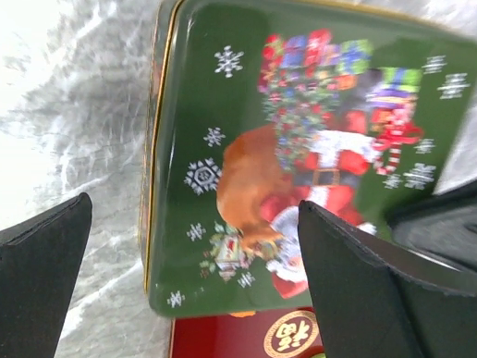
<question>Determine whether the tin at (x=287, y=100) is within 50mm of the end-effector fingertips.</question>
<answer>No</answer>
<question>What's the horizontal offset of the gold emblem at (x=294, y=332) from the tool tip in this view, in mm?</question>
<answer>84mm right</answer>
<question>what depth is the gold emblem at (x=294, y=332) at
[mm]</question>
<answer>323mm</answer>
